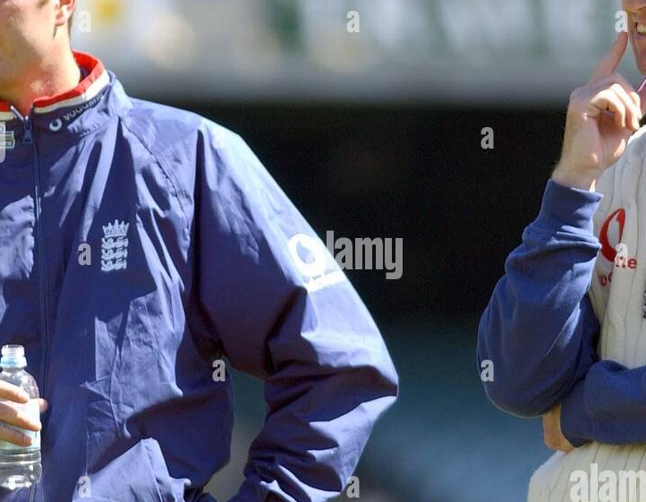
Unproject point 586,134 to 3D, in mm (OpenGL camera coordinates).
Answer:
(359, 159, -4757)

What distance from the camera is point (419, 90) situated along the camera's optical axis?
50.7 feet

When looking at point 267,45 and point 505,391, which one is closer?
point 505,391

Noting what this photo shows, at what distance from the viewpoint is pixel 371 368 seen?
4.90 meters

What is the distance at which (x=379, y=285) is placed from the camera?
20075mm

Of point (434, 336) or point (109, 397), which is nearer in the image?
point (109, 397)

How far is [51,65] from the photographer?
5012 mm

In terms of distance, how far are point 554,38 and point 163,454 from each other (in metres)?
10.7

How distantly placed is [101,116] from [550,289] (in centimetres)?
74

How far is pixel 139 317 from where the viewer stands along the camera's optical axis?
471cm

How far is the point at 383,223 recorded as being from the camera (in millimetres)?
19283

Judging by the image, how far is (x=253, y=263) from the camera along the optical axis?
15.9 ft

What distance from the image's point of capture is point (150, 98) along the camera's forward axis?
641 inches

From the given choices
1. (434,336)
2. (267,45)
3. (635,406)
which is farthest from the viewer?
(434,336)

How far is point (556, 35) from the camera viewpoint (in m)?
15.3

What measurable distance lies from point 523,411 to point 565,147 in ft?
1.23

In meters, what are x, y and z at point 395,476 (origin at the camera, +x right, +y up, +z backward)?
(0.34, -1.08, -16.67)

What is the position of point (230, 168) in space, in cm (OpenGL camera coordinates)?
(-13, 12, -496)

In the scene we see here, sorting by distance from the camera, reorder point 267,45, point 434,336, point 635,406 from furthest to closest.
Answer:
point 434,336 > point 267,45 > point 635,406

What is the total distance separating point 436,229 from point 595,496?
1512 cm

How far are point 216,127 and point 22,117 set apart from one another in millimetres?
299

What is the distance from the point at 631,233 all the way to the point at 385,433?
1273 cm

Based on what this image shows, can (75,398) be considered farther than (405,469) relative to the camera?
No
